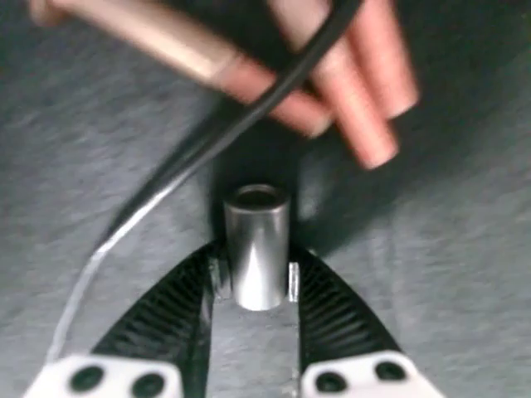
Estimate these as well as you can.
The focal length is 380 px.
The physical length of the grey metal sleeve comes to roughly 4 centimetres.
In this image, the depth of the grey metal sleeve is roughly 11 centimetres.
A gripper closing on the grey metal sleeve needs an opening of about 2 centimetres.
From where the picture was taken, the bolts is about 10 centimetres away.
